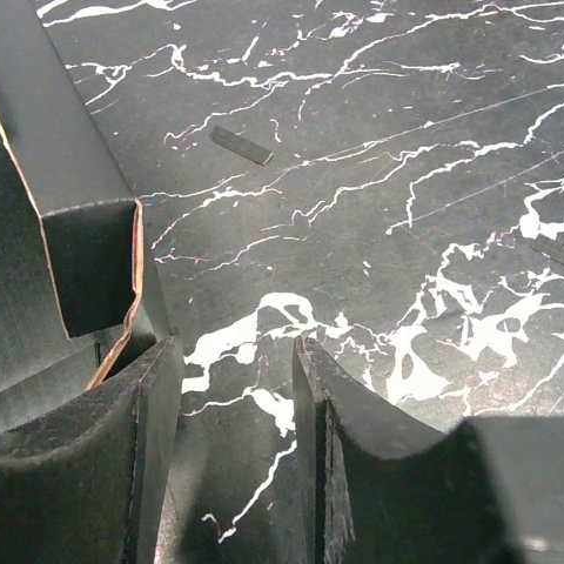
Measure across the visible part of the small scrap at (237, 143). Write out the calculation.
Real size ~ 3.0 cm
Edge pixels: (211, 131), (269, 159)
Size in pixels = sqrt((269 - 211)**2 + (159 - 131)**2) = 64 px
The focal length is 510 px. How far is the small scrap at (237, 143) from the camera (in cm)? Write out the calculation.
Depth = focal length * real size / size in pixels = 510 * 3.0 / 64 = 23.9 cm
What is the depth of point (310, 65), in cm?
24.5
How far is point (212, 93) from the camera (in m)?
0.241
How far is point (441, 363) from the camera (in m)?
0.187
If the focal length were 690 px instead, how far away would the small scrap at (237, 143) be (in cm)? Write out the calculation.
Depth = focal length * real size / size in pixels = 690 * 3.0 / 64 = 32.3 cm
